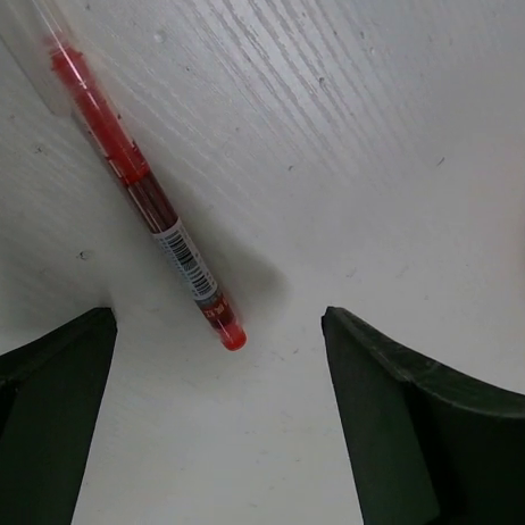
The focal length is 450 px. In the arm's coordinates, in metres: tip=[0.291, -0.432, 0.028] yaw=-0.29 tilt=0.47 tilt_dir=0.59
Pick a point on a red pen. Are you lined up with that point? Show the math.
Red pen: at (21, 8)
Going straight down, the gripper lands at: (215, 303)
Offset right in the image ≈ -0.041 m
Offset up in the image ≈ 0.089 m
Image right, in the arm's axes = (cos(yaw), sin(yaw)) = (cos(-0.29), sin(-0.29)) = (0.958, -0.286)
Image up, in the arm's axes = (-sin(yaw), cos(yaw)) = (0.286, 0.958)
Move = offset right × image right + offset up × image up = -0.041 × (0.958, -0.286) + 0.089 × (0.286, 0.958) = (-0.014, 0.097) m
Target = tip + move = (0.291, -0.432) + (-0.014, 0.097) = (0.277, -0.335) m
Length of the move = √((-0.014)² + 0.097²) = 0.098 m
Lined up (within 0.02 m)? 0.098 ≥ 0.02, so no
